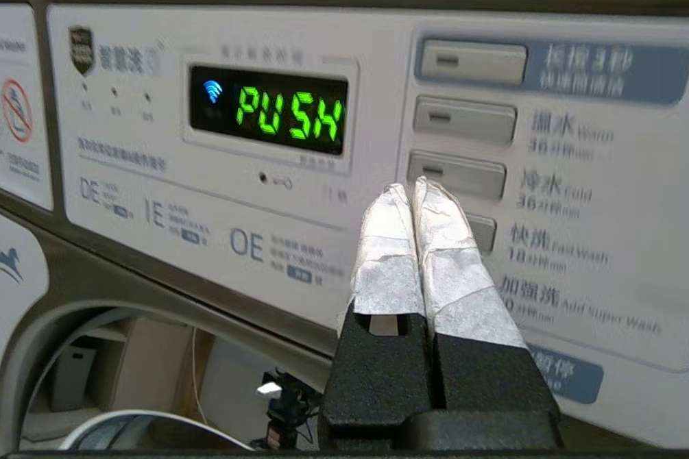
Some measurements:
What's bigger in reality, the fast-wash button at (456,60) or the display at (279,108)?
The display

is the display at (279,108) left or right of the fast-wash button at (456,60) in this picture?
Left

